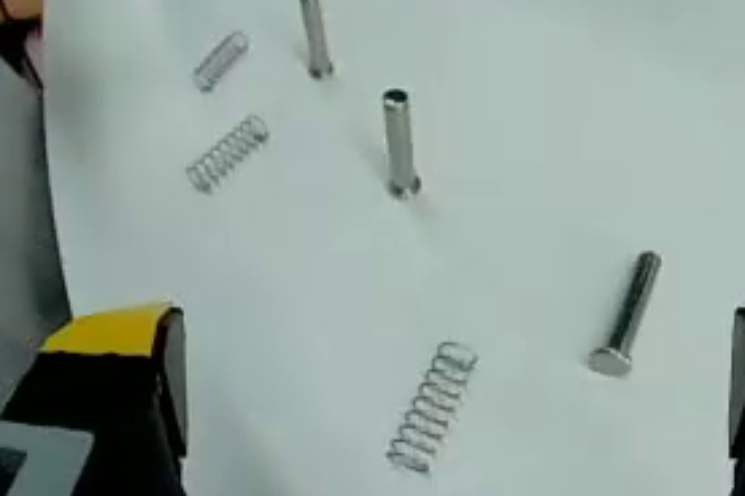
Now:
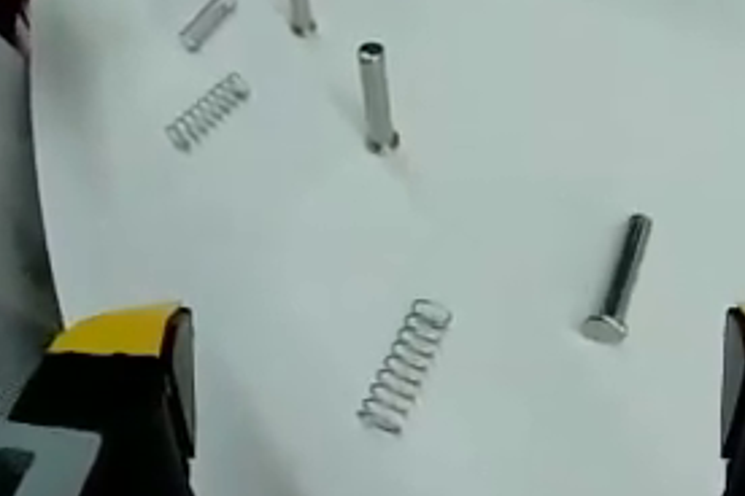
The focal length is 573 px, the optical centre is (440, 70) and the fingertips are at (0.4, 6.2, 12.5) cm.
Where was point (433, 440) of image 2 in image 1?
[458, 479]
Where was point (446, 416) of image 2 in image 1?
[470, 455]
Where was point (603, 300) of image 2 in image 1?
[610, 334]
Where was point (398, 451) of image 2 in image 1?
[425, 490]
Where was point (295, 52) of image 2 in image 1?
[313, 95]
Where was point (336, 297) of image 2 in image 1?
[359, 339]
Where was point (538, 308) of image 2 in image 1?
[549, 341]
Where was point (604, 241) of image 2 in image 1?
[613, 277]
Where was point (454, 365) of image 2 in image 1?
[478, 404]
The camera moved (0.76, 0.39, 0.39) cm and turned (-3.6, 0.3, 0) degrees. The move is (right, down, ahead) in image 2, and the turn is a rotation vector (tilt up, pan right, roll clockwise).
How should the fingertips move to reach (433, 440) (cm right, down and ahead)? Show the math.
Same point in image 1: (458, 479)
Lens distortion: too large to triangulate
Estimated depth ≈ 16.7 cm
Right of the camera ≈ -0.3 cm
Down from the camera ≈ 12.8 cm
Offset = (right, down, depth) − fingertips = (-0.3, 12.8, 16.7) − (0.4, 6.2, 12.5) = (-0.7, 6.6, 4.2) cm
Between the fingers? no
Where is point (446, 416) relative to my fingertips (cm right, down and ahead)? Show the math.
Same point in image 1: (470, 455)
Lens distortion: too large to triangulate
Estimated depth ≈ 17.4 cm
Right of the camera ≈ 0.2 cm
Down from the camera ≈ 12.2 cm
Offset = (right, down, depth) − fingertips = (0.2, 12.2, 17.4) − (0.4, 6.2, 12.5) = (-0.2, 6.0, 4.9) cm
Between the fingers? no
